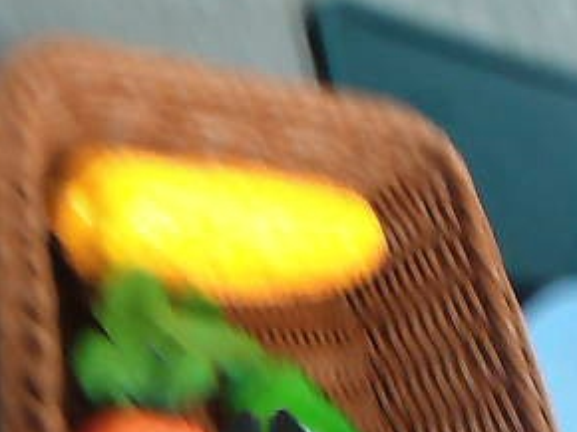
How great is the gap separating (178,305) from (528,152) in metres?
0.30

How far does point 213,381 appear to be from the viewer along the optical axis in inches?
10.71

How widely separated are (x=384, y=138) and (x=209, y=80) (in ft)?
0.27

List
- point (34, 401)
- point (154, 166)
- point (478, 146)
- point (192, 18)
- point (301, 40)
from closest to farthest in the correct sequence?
1. point (34, 401)
2. point (154, 166)
3. point (192, 18)
4. point (301, 40)
5. point (478, 146)

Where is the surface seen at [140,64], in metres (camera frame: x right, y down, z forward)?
(-0.049, -0.050, 0.300)

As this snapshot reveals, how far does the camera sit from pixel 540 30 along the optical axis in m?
0.60

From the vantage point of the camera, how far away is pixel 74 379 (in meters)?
0.27

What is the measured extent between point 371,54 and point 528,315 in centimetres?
15.7

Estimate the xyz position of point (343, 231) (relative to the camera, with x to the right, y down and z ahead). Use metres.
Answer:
(0.020, 0.006, 0.330)

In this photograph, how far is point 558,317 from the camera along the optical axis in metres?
0.45

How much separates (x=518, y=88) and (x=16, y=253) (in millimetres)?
382

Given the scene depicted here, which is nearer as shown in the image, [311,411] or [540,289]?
[311,411]

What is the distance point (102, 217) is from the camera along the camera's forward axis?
27.1 cm

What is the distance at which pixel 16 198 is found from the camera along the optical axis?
0.811ft

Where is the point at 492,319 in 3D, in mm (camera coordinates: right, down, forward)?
(77, 39, 341)

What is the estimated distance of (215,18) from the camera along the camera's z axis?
0.43 m

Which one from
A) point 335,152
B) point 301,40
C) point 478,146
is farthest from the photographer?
point 478,146

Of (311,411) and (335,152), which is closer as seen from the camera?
(311,411)

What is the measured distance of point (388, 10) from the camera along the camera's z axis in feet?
1.69

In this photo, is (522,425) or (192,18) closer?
(522,425)

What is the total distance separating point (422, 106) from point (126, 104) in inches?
8.69

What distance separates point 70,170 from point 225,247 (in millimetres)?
55

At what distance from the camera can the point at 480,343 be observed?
0.34 meters
